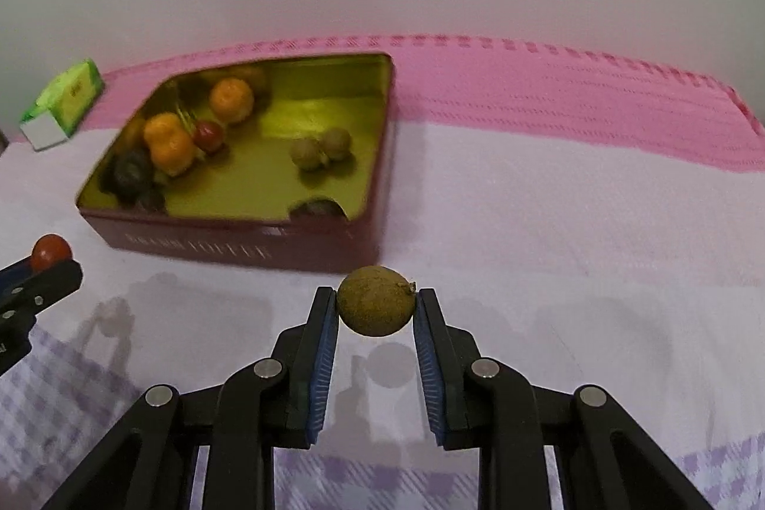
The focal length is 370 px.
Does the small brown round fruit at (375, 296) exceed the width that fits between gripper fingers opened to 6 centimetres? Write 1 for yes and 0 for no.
0
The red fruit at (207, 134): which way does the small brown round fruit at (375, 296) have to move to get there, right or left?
Left
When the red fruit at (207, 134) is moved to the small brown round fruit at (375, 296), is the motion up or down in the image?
Down
